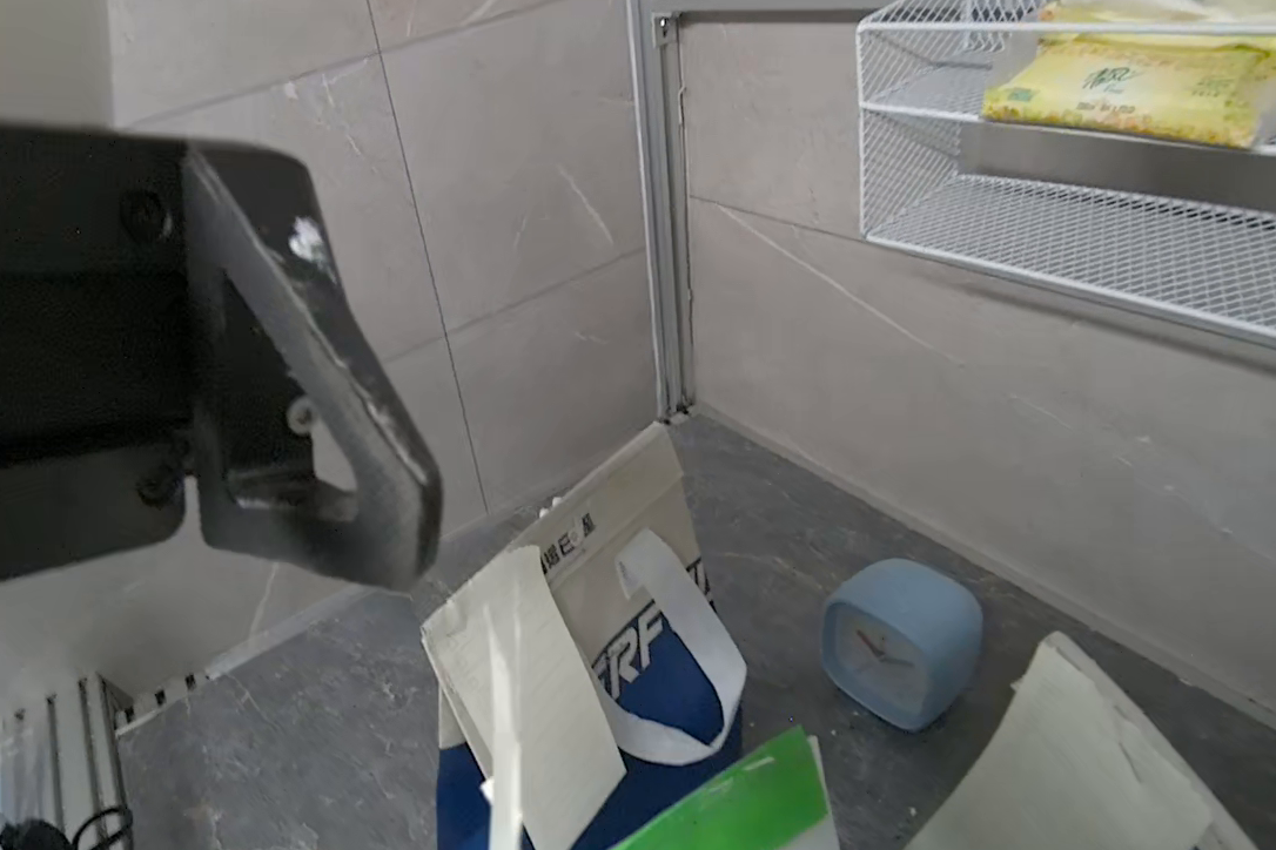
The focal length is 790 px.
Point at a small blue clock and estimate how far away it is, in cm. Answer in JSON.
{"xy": [900, 647], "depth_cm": 54.0}
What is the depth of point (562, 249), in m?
0.86
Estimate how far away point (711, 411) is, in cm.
98.6
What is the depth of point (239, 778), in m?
0.65
